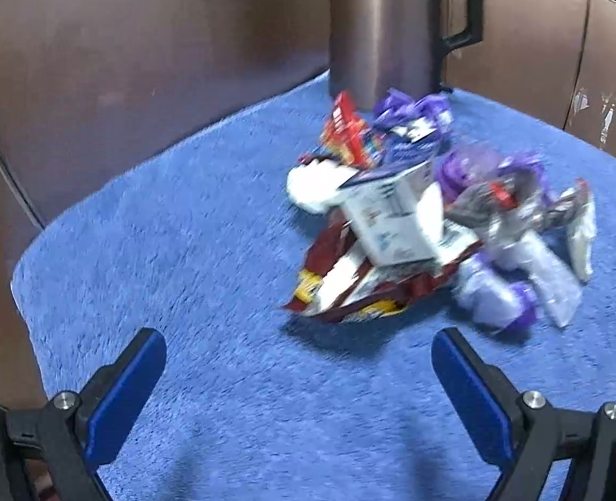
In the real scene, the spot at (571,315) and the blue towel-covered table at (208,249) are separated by 0.263 metres, point to point.
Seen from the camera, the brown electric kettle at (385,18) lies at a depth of 0.296 metres.
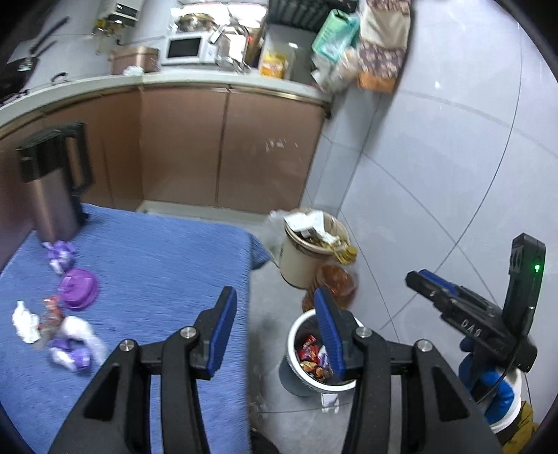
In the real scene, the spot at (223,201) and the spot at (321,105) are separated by 0.708 metres, point to point.
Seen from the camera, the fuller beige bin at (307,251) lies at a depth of 0.796 metres.
